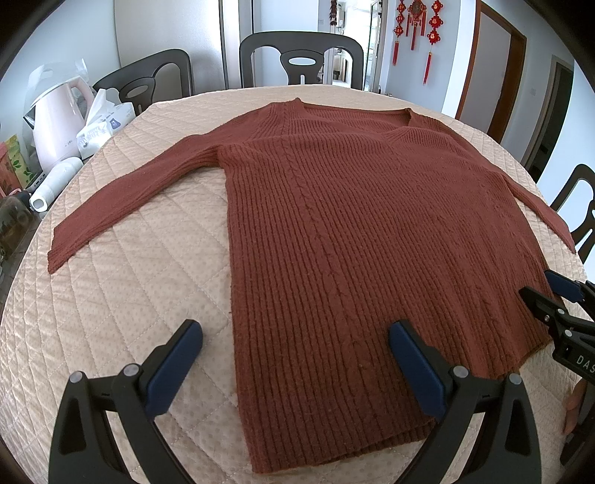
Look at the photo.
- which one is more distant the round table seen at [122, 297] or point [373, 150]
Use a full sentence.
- Comparing the round table seen at [122, 297] with point [373, 150], the object at greater depth is point [373, 150].
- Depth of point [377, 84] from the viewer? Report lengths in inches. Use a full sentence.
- Relative to the camera, point [377, 84] sits at a depth of 99.0 in.
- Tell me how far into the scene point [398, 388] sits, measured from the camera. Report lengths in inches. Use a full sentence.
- The distance from the camera to point [398, 388] is 3.3 in.
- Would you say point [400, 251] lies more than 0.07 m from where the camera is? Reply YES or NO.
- YES
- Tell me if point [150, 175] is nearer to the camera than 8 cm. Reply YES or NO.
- NO
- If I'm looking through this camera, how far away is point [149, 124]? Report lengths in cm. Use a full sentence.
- Point [149, 124] has a depth from the camera of 31.4 cm.
